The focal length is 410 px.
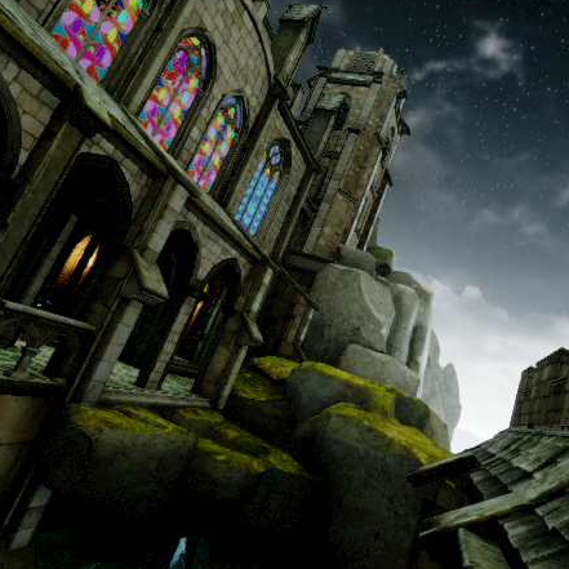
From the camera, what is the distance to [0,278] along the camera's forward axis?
7.69 metres

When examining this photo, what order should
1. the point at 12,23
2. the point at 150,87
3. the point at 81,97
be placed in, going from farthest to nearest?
1. the point at 150,87
2. the point at 81,97
3. the point at 12,23

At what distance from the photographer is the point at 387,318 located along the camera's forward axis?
77.3ft

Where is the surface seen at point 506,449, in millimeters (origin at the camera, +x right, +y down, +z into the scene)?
(5033, 3733, 9002)

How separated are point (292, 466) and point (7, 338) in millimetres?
8417

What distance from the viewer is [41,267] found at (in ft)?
36.6

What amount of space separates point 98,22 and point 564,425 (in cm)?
1452

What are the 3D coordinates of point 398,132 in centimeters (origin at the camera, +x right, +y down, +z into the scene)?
(901, -1201, 3153)

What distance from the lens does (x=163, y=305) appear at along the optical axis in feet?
54.3

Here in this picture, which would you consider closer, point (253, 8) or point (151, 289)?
point (151, 289)

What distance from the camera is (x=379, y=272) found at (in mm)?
33964

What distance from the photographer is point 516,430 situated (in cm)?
1052

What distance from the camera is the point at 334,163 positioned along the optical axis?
2724cm

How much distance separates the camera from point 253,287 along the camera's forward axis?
15526 mm

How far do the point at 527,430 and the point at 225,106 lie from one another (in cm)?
1514

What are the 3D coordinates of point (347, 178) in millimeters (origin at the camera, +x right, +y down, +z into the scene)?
(4252, -7014, 26865)

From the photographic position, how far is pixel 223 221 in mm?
13243

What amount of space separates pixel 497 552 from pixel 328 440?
933 cm

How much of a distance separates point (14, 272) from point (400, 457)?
11.2 meters

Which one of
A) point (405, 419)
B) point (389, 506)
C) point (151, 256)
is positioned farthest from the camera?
point (405, 419)

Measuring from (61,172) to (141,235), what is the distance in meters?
2.38

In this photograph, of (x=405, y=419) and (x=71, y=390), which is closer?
(x=71, y=390)

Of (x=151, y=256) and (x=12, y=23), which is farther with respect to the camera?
(x=151, y=256)
